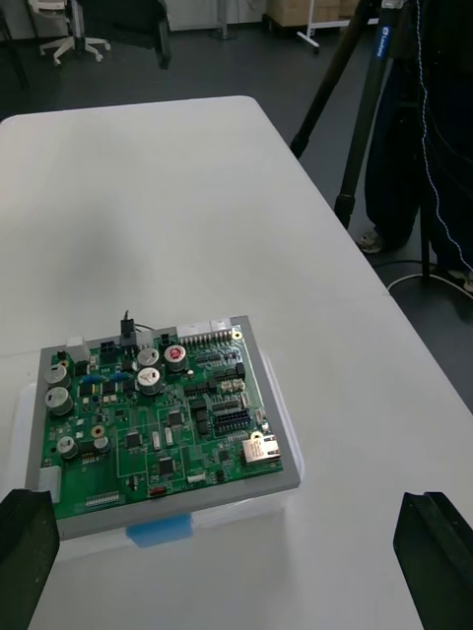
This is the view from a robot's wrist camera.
Q1. Determine the physical width of the board. Answer in cm. Tell me briefly.
A1. The board is approximately 17.1 cm in width.

